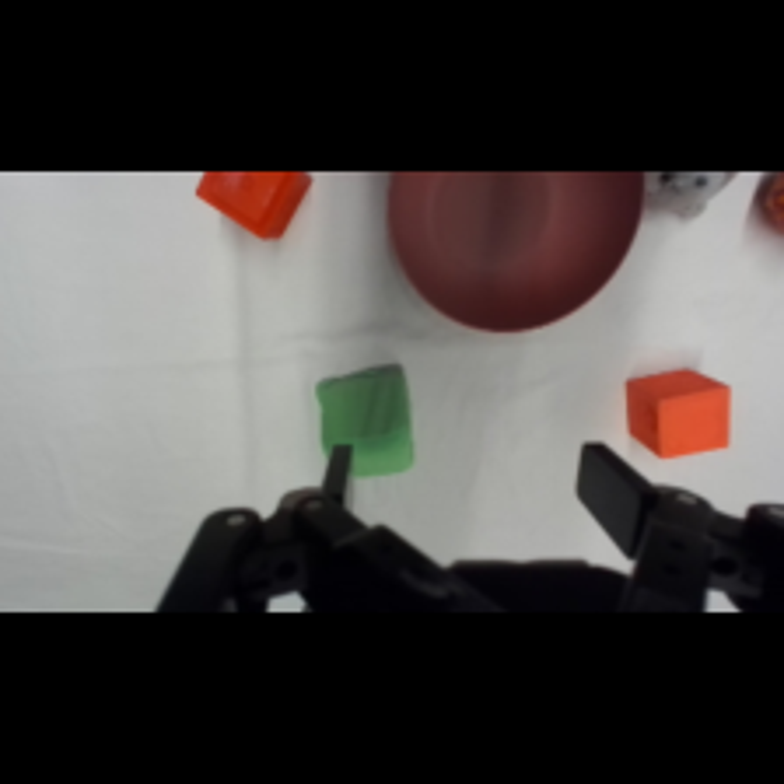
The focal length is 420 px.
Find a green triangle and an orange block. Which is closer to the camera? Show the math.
Green triangle: pixel (365, 421), depth ≈ 36.6 cm
Orange block: pixel (257, 197), depth ≈ 29.7 cm
Depths: 29.7 < 36.6
Answer: orange block
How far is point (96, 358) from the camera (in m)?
0.39
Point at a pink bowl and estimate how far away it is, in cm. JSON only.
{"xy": [512, 246], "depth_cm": 34.9}
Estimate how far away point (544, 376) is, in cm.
39.0
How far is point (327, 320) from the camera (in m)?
0.38
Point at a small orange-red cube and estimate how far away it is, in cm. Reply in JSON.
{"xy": [677, 411], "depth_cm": 34.3}
